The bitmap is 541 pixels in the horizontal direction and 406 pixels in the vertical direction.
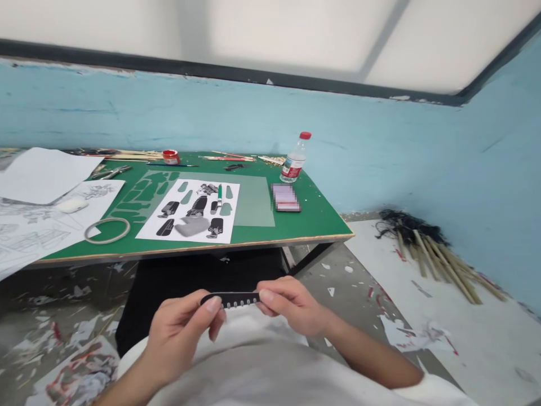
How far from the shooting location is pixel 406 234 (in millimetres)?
1541

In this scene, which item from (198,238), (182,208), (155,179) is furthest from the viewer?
(155,179)

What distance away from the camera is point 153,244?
1.221ft

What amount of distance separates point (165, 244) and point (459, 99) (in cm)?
142.2

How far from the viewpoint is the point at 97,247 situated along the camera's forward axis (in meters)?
0.34

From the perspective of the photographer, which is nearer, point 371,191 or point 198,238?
point 198,238

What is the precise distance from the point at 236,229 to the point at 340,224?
0.962 feet

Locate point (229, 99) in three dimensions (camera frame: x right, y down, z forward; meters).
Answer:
(-0.157, -0.514, 0.651)

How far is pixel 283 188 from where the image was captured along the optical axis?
62.0 centimetres

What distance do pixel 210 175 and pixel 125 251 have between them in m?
0.39

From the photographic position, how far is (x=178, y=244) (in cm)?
38.5

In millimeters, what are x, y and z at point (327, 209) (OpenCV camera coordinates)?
(173, 26, 567)

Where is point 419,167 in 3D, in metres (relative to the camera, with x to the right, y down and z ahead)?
(0.932, -0.302, 1.203)

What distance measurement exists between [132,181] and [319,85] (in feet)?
2.67

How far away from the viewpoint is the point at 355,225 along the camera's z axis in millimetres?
1613

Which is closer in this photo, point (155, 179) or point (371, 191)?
point (155, 179)

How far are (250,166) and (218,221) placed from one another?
0.38 m

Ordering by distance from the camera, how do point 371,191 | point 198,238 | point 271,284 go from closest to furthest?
point 271,284
point 198,238
point 371,191

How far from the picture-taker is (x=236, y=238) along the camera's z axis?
422 mm

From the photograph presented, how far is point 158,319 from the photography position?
0.18 m

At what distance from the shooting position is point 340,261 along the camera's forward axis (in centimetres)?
124.7

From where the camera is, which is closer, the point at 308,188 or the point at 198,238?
the point at 198,238

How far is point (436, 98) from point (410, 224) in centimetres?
122.9
